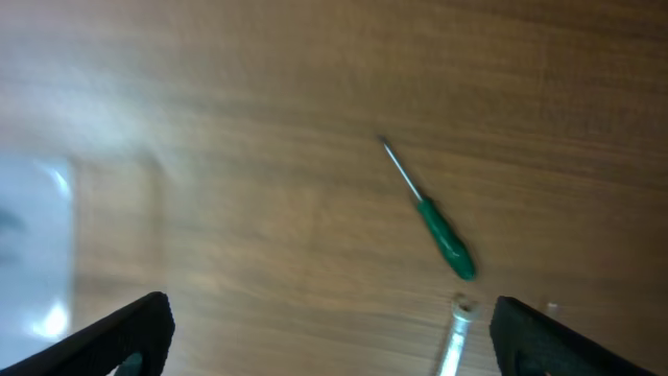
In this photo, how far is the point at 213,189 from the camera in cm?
28.8

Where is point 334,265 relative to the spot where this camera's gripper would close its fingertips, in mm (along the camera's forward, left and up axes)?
(190, -3, -31)

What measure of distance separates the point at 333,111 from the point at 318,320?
176 millimetres

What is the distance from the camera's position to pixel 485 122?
11.08 inches

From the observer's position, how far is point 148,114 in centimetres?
28.9

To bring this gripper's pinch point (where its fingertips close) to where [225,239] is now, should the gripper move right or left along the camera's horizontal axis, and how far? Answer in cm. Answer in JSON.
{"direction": "left", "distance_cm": 8.9}

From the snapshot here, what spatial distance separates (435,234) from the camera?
0.27 meters

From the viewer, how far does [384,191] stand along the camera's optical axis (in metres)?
0.28

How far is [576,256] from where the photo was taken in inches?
11.00

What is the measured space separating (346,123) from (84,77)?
0.757 ft

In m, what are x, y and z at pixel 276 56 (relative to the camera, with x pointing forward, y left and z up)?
(0.286, 0.046, 0.110)

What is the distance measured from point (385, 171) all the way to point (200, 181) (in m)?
0.16

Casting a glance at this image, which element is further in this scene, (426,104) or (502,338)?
(426,104)

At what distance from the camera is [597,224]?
27.9cm

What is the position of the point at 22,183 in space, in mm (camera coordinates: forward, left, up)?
(292, 269, 3)

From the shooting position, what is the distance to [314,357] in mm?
286

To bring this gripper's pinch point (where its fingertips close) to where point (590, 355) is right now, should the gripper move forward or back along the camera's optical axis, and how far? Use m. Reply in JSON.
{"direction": "back", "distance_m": 0.033}

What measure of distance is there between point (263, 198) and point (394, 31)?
17.8 centimetres

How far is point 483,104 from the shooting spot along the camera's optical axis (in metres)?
0.28

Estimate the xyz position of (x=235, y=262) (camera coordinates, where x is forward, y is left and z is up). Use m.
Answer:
(0.287, 0.081, -0.064)

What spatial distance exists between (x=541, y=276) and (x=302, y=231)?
203 mm

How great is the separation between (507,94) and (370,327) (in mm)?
227

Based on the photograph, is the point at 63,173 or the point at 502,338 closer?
the point at 502,338

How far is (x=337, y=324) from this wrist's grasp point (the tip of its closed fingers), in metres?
0.21

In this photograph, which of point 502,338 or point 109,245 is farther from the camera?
point 109,245
